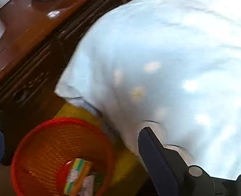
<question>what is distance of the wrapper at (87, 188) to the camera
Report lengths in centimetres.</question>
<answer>43.8 cm</answer>
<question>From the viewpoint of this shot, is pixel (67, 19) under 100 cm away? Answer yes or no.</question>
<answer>yes</answer>
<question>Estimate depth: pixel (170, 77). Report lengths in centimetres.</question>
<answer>20.6 cm</answer>
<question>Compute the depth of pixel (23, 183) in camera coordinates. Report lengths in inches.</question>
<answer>13.9 in</answer>
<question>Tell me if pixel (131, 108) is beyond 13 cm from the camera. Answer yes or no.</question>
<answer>yes</answer>
